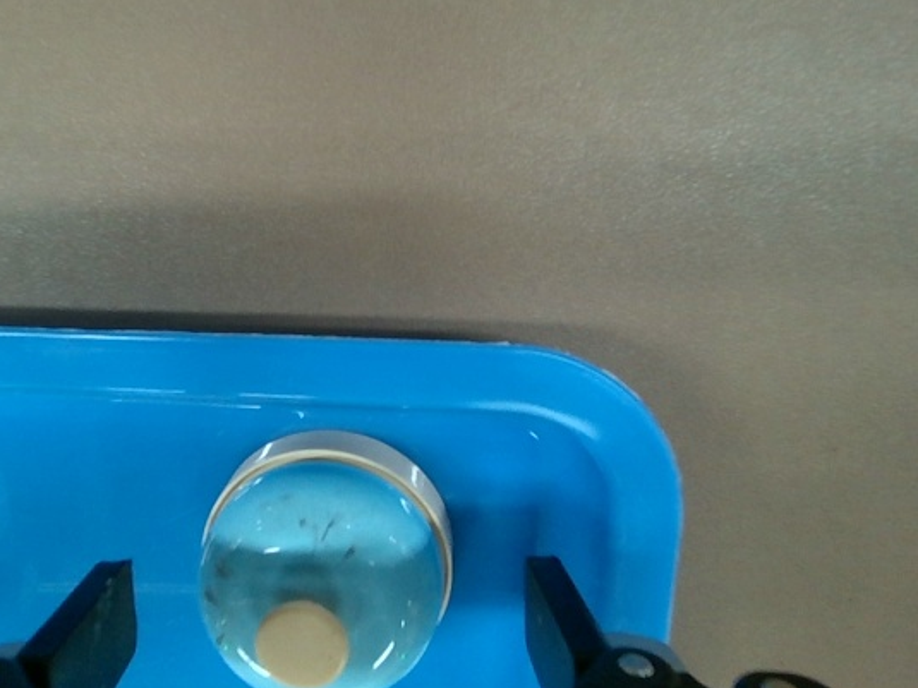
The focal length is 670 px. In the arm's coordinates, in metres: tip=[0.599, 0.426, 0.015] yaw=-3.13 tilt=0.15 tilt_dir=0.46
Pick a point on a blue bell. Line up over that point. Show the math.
Blue bell: at (328, 565)
Going straight down, the gripper lands at: (329, 570)
Offset right in the picture ~ 0.005 m
Offset up in the picture ~ 0.014 m
Picture right, in the arm's axes = (cos(yaw), sin(yaw)) = (cos(-3.13), sin(-3.13)) = (-1.000, -0.012)
Picture up, in the arm's axes = (-sin(yaw), cos(yaw)) = (0.012, -1.000)
Move = offset right * picture right + offset up * picture up = 0.005 * (-1.000, -0.012) + 0.014 * (0.012, -1.000) = (-0.005, -0.014) m
New position = tip + move = (0.599, 0.426) + (-0.005, -0.014) = (0.594, 0.412) m
Length of the move = sqrt((-0.005)**2 + (-0.014)**2) = 0.015 m
Already lined up (within 0.02 m)? 0.015 < 0.02, so yes
